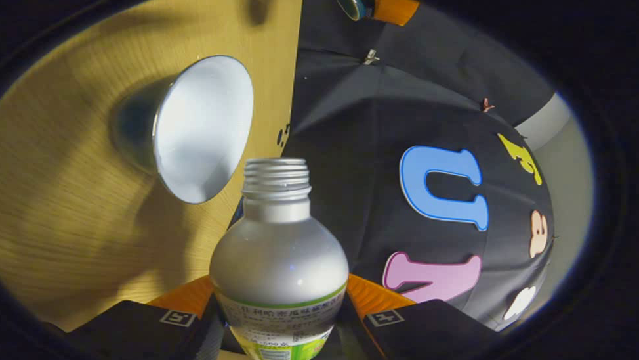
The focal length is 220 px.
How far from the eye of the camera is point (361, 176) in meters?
0.491

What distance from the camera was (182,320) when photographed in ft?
0.164

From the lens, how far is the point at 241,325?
0.232 feet

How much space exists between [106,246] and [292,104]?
1.803 feet

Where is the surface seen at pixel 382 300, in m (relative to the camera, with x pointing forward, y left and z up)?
(0.086, -0.036, -0.067)

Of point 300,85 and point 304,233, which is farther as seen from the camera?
point 300,85

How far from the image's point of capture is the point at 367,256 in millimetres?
465

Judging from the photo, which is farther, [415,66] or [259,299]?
[415,66]

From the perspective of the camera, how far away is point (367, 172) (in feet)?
1.607

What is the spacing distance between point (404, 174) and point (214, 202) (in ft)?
1.363

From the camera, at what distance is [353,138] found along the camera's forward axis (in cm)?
50.1

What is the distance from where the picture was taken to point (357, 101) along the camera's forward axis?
1.672 ft

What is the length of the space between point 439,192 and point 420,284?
10.16 inches

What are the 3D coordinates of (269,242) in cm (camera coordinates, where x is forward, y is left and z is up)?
(7.5, 1.8, -2.7)

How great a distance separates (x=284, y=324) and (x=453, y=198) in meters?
0.546

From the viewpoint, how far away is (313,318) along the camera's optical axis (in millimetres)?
72

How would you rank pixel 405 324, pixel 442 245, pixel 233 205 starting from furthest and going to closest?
pixel 442 245
pixel 233 205
pixel 405 324

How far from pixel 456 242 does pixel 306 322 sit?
1.815 ft

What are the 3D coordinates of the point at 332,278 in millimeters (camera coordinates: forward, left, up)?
(77, -7, -46)

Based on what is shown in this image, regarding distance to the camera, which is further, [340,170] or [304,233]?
[340,170]

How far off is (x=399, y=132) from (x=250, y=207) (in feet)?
1.609

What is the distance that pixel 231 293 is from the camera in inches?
2.63

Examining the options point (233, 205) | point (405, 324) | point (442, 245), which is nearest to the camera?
point (405, 324)
